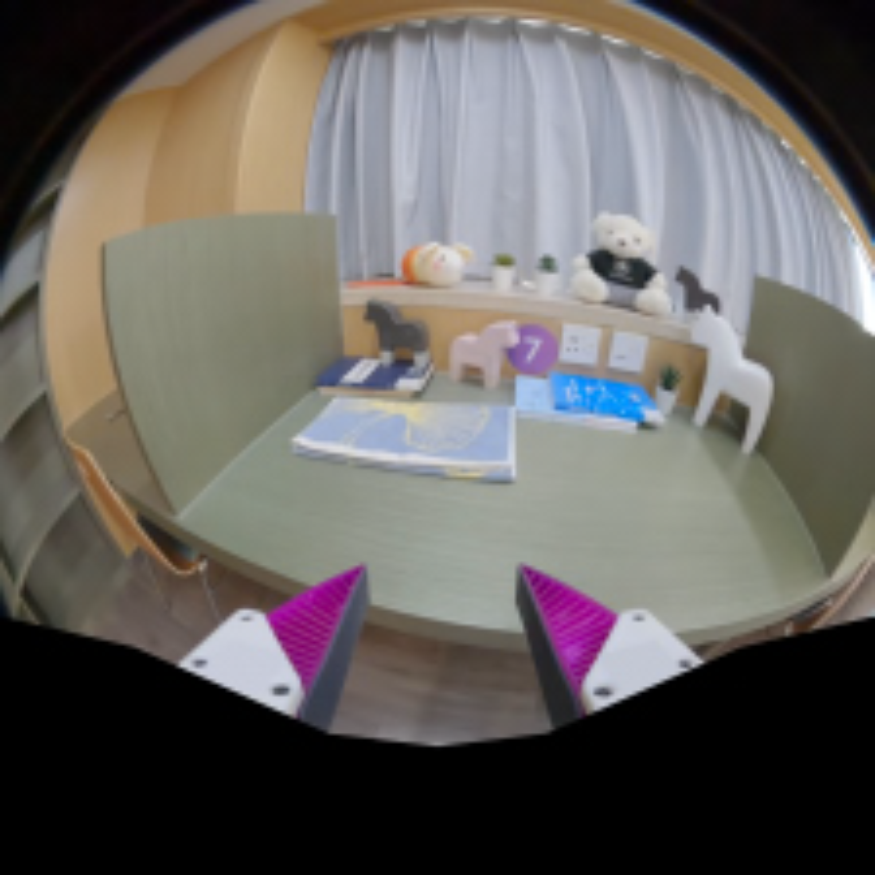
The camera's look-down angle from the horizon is 32°.
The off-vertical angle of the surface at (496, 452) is 89°.
